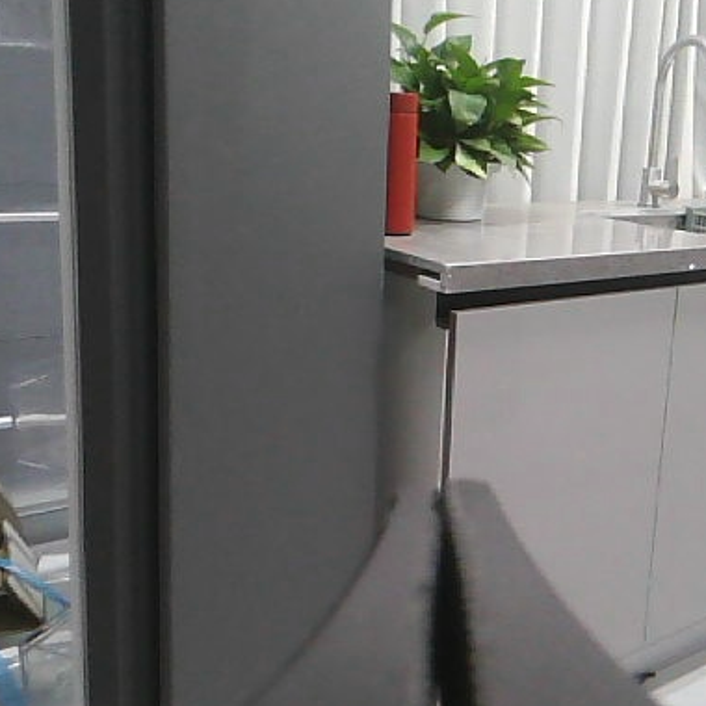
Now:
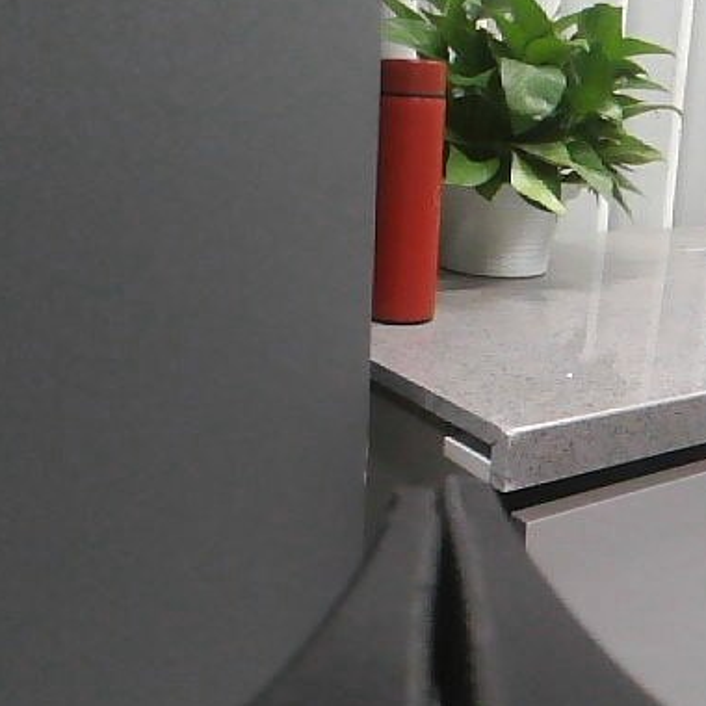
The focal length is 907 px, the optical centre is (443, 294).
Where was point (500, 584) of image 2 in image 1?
on the gripper
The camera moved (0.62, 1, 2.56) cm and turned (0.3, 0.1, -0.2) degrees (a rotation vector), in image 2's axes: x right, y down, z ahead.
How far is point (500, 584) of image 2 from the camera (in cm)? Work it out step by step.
Match in image 1: it moves with the camera, so can't triangulate
Depth by eye ≈ 8.8 cm
